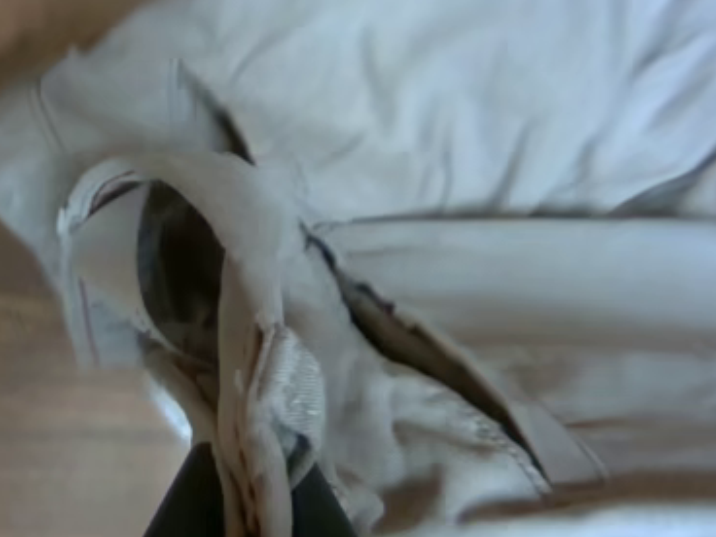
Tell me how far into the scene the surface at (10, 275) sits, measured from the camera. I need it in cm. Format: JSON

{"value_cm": 28.0}

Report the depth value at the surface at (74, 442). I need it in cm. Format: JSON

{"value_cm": 31.2}

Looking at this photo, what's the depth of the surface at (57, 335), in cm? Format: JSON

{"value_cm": 29.3}

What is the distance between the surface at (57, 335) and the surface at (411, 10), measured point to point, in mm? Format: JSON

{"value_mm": 226}

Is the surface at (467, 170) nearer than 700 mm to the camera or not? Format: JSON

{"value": true}

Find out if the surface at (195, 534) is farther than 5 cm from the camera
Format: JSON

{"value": true}

